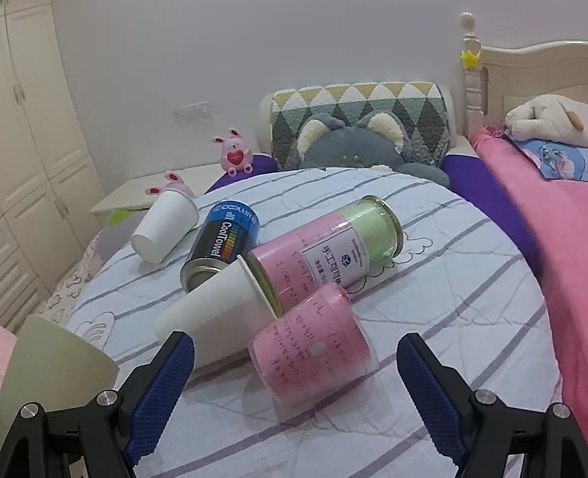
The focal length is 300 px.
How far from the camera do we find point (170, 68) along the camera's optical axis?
1.250 meters

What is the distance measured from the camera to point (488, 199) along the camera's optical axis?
0.634 m

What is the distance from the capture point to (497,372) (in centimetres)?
16.8

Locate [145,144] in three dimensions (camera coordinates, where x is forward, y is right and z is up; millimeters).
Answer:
(1564, -865, 563)

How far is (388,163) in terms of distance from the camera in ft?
2.985

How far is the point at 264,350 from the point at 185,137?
5.078 ft

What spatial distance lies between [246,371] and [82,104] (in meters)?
2.092

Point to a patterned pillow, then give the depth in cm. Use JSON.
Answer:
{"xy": [364, 100], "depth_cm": 101.4}

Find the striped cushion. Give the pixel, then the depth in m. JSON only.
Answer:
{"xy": [397, 412], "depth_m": 0.167}

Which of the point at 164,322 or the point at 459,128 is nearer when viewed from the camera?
the point at 164,322

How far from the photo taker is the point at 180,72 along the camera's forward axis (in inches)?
49.41

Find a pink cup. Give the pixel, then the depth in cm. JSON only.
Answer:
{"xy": [314, 348], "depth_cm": 16.9}

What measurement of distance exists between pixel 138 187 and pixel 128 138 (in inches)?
13.67

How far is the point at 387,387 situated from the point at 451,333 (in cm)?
7.2

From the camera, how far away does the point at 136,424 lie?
6.2 cm

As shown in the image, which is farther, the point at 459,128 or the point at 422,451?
the point at 459,128

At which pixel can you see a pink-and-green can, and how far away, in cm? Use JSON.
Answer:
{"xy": [339, 250], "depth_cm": 24.6}

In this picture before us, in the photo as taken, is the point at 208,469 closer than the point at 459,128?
Yes

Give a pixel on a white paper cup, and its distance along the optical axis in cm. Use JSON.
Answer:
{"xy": [216, 314], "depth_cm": 20.6}

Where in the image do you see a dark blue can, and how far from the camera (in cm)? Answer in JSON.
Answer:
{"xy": [221, 245], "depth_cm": 27.8}

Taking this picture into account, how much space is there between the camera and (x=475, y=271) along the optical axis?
261 millimetres

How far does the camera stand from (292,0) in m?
0.947

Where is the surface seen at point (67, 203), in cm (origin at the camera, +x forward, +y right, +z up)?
(158.1, -148.9, 25.9)
